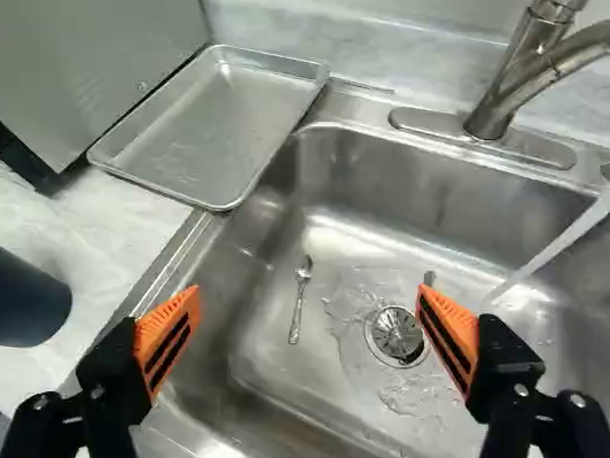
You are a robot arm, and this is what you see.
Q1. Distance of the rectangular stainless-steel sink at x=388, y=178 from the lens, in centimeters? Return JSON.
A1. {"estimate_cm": 45.9}

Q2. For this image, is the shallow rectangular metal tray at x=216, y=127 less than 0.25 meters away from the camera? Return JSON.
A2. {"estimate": false}

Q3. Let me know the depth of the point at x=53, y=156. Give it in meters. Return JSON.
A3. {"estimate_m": 0.324}

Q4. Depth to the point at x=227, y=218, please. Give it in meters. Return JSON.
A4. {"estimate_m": 0.340}

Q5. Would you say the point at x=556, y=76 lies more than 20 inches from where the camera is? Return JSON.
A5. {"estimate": false}

